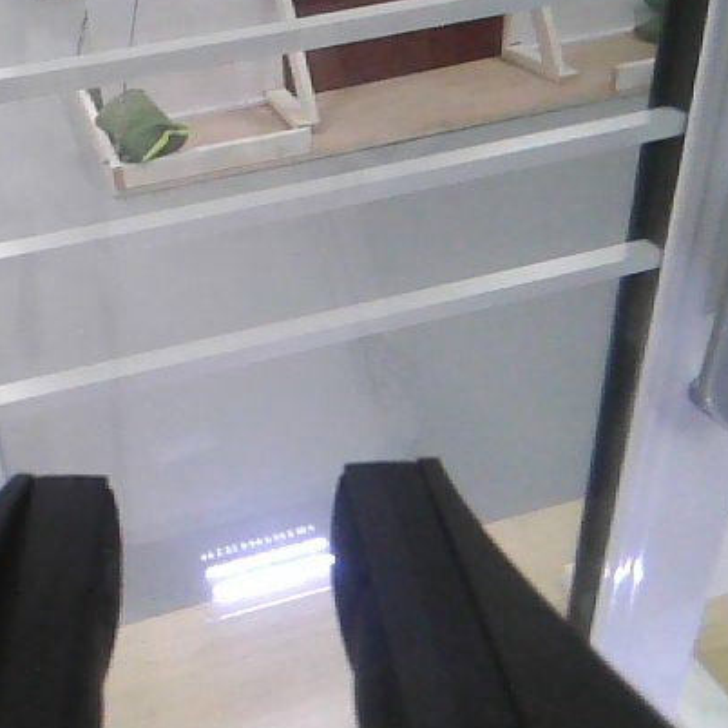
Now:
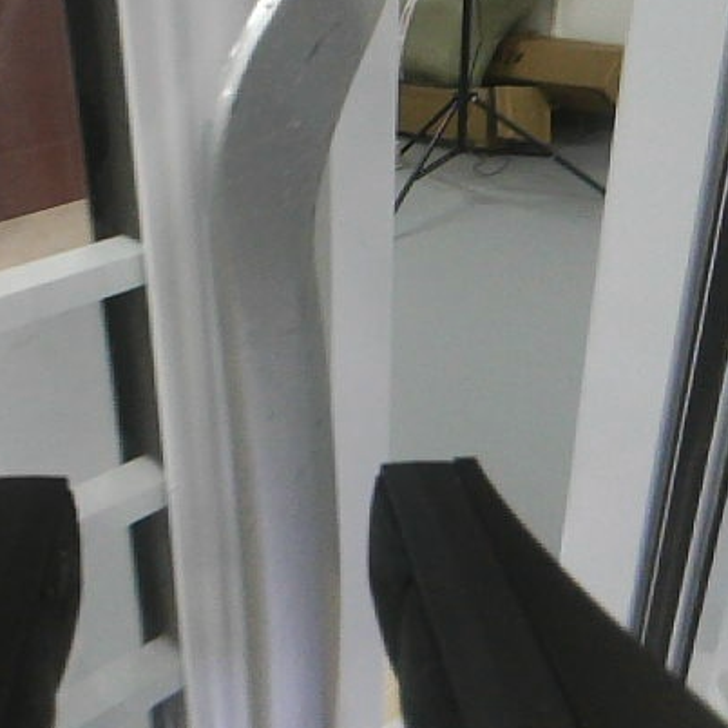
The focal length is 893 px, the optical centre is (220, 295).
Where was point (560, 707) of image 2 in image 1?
on the gripper
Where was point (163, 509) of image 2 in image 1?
[680, 129]
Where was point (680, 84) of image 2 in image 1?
out of view
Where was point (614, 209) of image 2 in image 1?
out of view
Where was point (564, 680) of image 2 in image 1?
on the gripper
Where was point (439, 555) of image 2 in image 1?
on the gripper
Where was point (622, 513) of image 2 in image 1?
out of view
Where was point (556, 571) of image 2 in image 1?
on the gripper
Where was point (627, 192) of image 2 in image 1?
out of view
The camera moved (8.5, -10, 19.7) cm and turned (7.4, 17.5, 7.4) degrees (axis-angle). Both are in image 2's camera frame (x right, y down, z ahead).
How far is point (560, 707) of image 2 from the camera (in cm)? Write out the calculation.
Match in image 1: it moves with the camera, so can't triangulate
Estimated depth ≈ 6.9 cm
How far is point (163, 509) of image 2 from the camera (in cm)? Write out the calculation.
Match in image 1: (680, 129)
Lens distortion: small
Without the rotation = (680, 129) rotated by (-7.4, -17.5, -7.4) degrees = (354, 222)
Parallax in y = 222 − 509 = -287 px
Pixels from centre = 222 − 295 = -73 px
Depth = (focal length × move down − pixels from centre × move ahead) ÷ parallax = (893 × (-10) − (-73) × 19.7) ÷ (-287) = (-8930 − (-1438.1)) ÷ (-287) = -7491.9 ÷ (-287) = 26.1 cm
